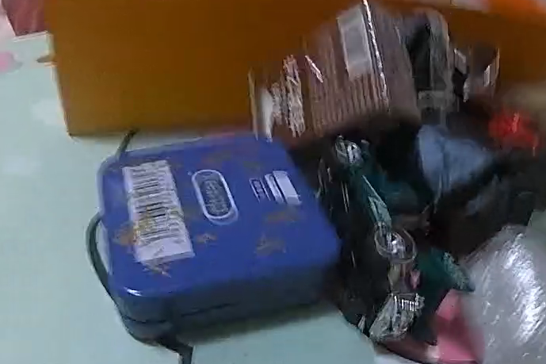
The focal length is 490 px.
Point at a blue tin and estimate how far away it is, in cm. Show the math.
Position in the image: (218, 230)
Endpoints: (107, 253), (319, 205)
Size in pixels = sqrt((319 - 107)**2 + (253 - 205)**2) = 217 px
Real size ~ 6.2 cm
Distance = focal length * real size / size in pixels = 490 * 6.2 / 217 = 14.0 cm
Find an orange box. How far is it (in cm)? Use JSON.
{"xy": [165, 8], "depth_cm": 16.2}
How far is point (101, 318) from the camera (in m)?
0.135
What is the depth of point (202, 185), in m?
0.145
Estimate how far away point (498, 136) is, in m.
0.172
